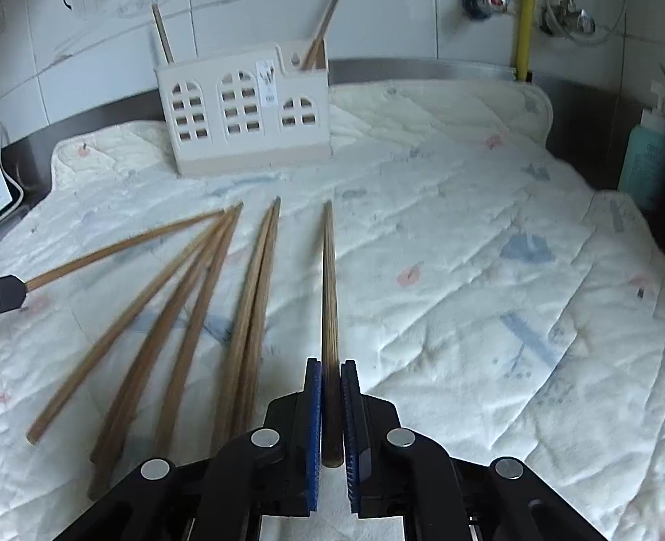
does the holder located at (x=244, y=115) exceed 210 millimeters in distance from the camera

Yes

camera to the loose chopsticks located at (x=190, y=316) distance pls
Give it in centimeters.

20.0 centimeters

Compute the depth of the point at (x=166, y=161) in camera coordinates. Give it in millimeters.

458 millimeters

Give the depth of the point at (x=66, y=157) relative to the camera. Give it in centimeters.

44.9 centimeters

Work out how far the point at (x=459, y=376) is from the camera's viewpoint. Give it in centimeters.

15.4 centimeters

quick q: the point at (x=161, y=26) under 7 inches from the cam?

No

